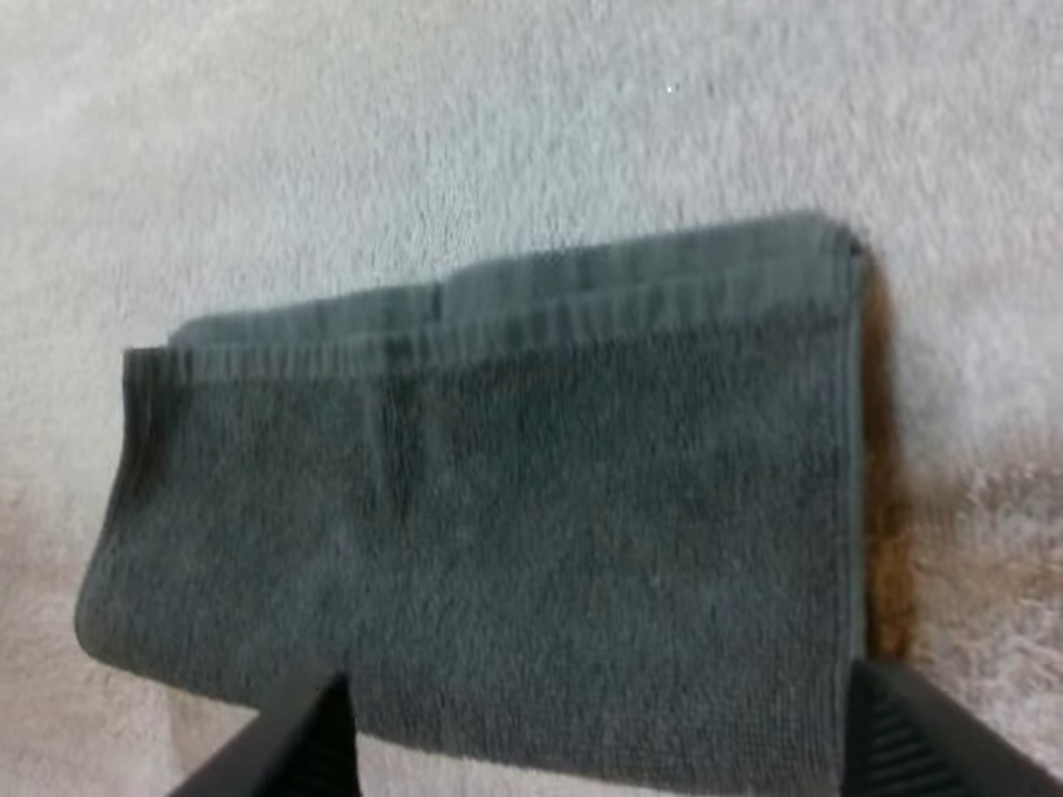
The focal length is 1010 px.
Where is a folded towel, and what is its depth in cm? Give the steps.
Location: (500, 500)
Edges: (468, 756), (470, 268)
Apparent size = √((470 - 468)² + (756 - 268)²) = 488 px
Actual size ≈ 14.6 cm
Depth = focal length · actual size / apparent size = 1010 · 14.6 / 488 = 30.2 cm
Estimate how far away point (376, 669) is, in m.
0.311
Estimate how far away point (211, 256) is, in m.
0.405
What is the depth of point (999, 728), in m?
0.225
